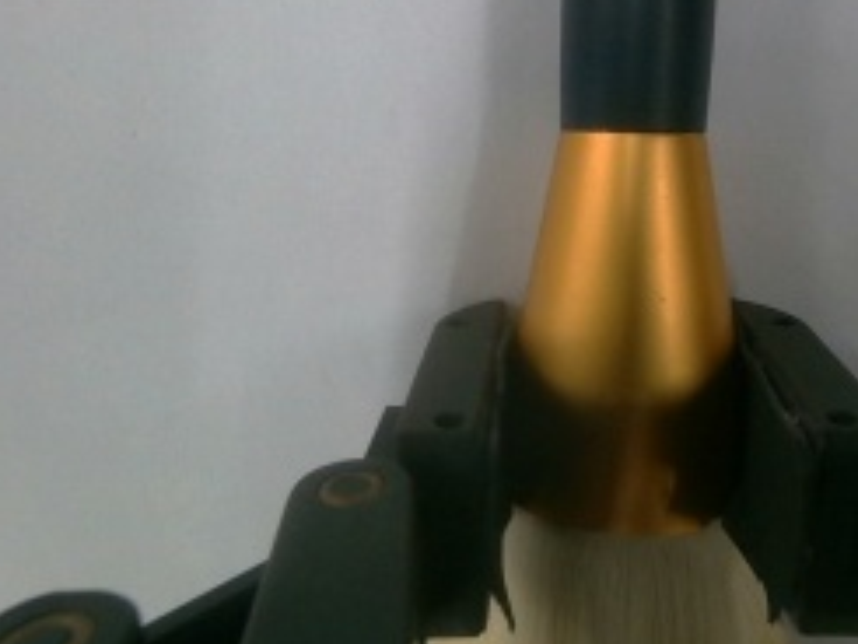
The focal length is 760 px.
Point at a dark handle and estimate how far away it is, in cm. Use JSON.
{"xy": [642, 1], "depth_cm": 7.2}
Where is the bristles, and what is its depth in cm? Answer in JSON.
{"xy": [614, 638], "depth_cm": 8.0}
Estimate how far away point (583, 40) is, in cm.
7.4
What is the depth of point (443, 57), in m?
0.096
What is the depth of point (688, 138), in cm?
7.7
